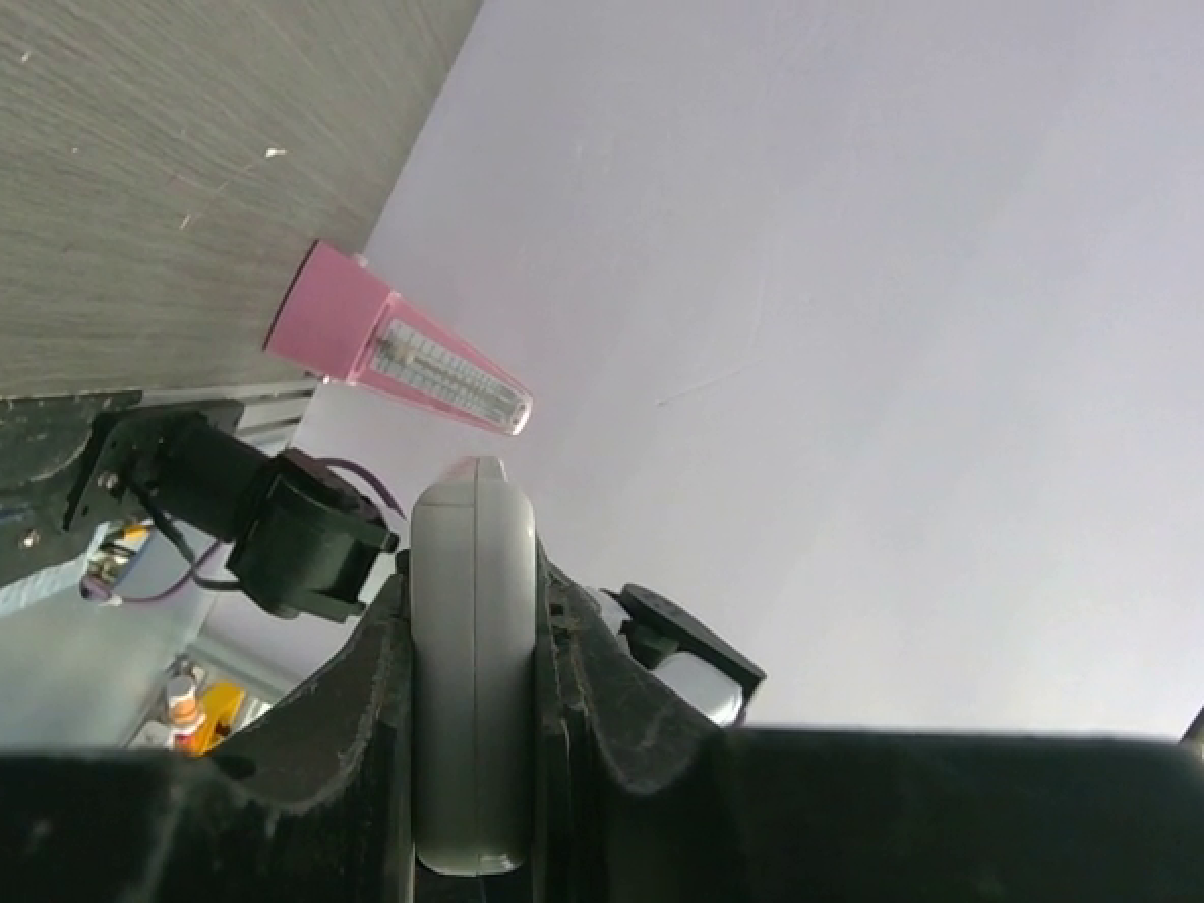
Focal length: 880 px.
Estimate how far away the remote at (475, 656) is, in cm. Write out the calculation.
Real size ≈ 5.4 cm
Opposite edges: (473, 458), (479, 873)
Size in pixels = √((479 - 473)² + (873 - 458)²) = 415 px
Depth = focal length × real size / size in pixels = 880 × 5.4 / 415 = 11.5 cm
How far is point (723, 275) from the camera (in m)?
0.809
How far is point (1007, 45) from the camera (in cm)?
76.4
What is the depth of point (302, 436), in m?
0.872
